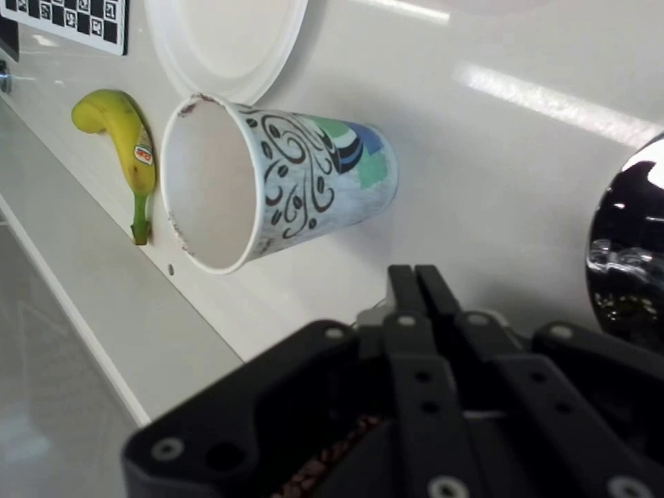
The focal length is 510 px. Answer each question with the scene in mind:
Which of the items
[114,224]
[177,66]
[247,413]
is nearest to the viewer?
[247,413]

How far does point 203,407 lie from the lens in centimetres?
9.4

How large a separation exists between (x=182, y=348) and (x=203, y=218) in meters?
0.208

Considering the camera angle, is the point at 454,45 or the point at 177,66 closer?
the point at 454,45

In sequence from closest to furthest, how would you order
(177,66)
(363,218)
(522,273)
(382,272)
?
(522,273), (363,218), (382,272), (177,66)

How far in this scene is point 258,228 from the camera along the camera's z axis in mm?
218

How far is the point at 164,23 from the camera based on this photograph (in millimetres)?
440

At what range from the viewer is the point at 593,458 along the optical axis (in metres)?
0.075

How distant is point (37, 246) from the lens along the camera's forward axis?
0.530 m

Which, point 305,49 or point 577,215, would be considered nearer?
point 577,215

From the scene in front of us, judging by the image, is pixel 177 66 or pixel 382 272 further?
pixel 177 66

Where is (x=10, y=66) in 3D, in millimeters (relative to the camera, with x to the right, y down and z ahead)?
(-538, -305, 835)

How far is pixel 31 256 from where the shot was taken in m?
0.522

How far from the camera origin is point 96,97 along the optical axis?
20.83 inches

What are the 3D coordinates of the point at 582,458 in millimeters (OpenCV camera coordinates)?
(36, 31, 75)

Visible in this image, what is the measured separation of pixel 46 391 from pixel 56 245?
0.211 meters

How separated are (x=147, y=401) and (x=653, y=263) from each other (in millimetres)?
340

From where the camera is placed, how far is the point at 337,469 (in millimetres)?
84

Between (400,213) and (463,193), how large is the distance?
0.044m

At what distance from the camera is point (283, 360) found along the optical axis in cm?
10.9

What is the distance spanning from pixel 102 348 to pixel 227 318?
0.107 meters

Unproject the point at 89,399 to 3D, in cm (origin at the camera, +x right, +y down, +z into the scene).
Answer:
(-18.6, 11.5, 38.3)

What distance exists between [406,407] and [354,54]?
10.51 inches
